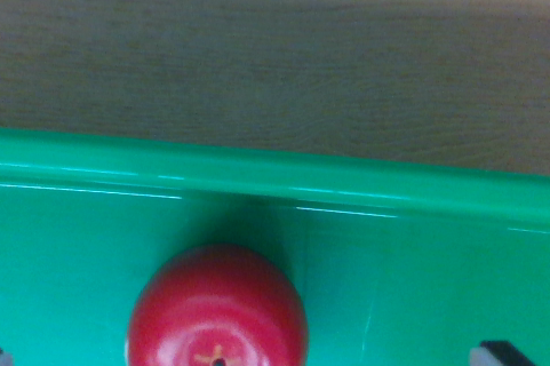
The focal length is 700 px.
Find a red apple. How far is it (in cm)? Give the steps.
Location: (216, 316)
Edges: (134, 309), (303, 309)
Apparent span = 303 - 134 = 169 px
Physical span: about 7.0 cm
Depth = focal length * physical span / apparent span = 700 * 7.0 / 169 = 29.0 cm
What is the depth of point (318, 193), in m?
0.214
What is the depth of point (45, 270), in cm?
33.8
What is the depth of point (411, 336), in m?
0.340
